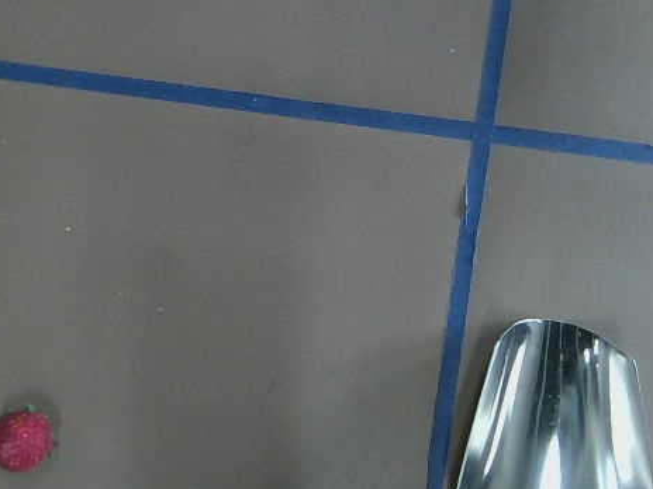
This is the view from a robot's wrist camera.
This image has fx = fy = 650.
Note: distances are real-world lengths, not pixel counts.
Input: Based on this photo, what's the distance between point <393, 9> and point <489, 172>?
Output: 0.101 m.
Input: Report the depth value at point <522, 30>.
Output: 0.344 m.
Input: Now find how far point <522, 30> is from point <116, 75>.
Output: 0.219 m.
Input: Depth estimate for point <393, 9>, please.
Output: 0.345 m.
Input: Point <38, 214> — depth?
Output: 0.352 m.
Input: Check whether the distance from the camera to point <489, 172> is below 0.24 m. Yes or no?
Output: No.
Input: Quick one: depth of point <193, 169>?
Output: 0.349 m.
